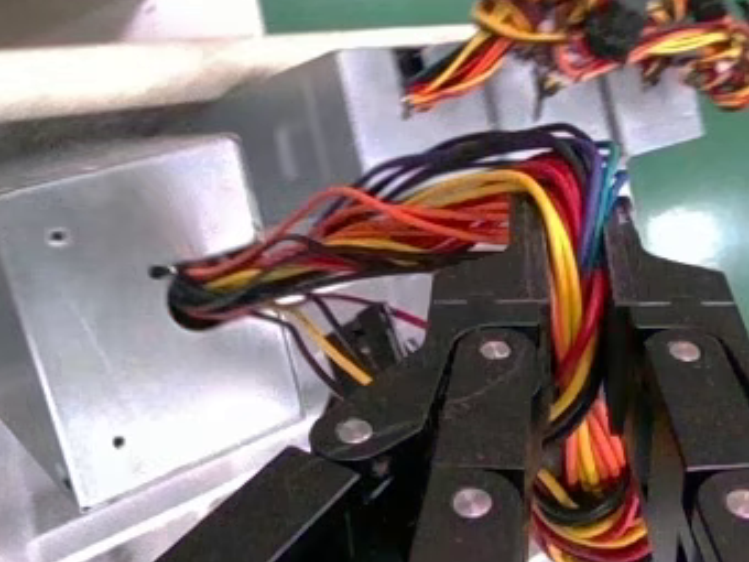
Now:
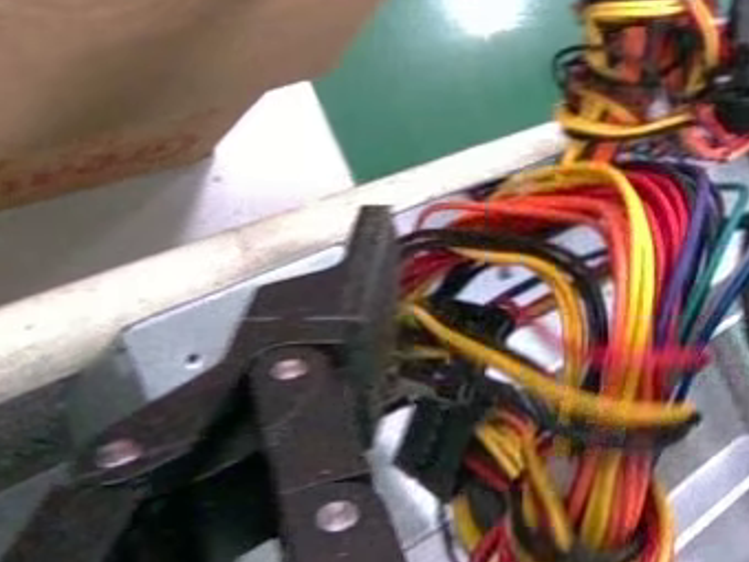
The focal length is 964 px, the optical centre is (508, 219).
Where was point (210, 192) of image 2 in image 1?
[142, 19]
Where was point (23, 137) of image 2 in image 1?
out of view
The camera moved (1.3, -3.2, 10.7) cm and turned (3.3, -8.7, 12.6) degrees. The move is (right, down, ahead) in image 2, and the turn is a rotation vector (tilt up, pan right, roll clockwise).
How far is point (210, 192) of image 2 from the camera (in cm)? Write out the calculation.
Match in image 1: (142, 19)
Lens distortion: small
With the camera's turn undone = (142, 19) rotated by (-3.3, 8.7, -12.6) degrees = (276, 148)
Parallax in x = 276 - 210 = 66 px
Pixels from centre = 276 - 508 = -232 px
Depth = (focal length * move right - pixels from centre * move ahead) / parallax = (964 * 1.3 - (-232) * 10.7) / 66 = (1253.2 - (-2482.4)) / 66 = 3735.6 / 66 = 56.6 cm
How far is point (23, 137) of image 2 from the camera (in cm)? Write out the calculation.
Match in image 1: out of view, so can't triangulate
Depth by eye: about 36.8 cm
